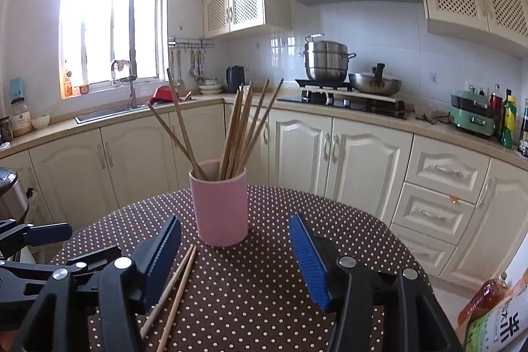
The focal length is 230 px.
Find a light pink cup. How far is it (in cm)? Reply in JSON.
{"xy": [220, 203], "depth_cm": 28.9}
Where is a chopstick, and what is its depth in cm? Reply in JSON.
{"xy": [192, 258], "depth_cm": 28.8}
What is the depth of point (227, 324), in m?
0.194
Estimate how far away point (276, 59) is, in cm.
179.0
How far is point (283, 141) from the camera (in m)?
1.268
